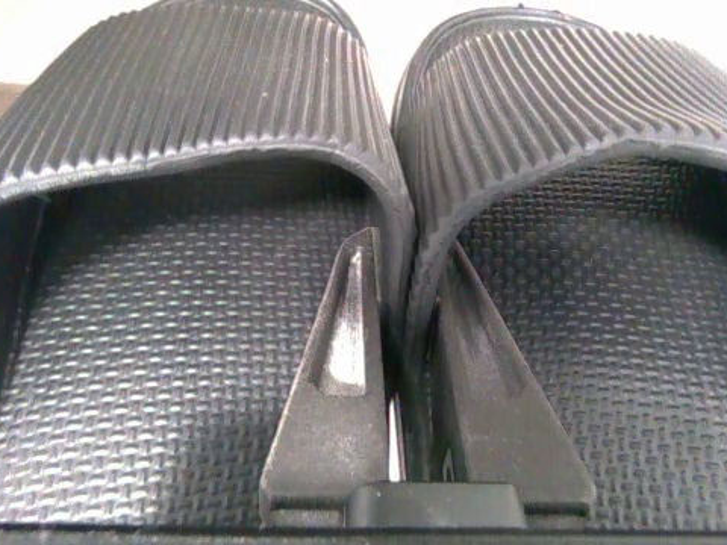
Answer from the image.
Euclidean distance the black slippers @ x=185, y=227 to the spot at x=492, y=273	9.3 cm
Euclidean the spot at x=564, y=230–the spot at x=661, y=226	3.3 cm
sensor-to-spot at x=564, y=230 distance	15.8 cm
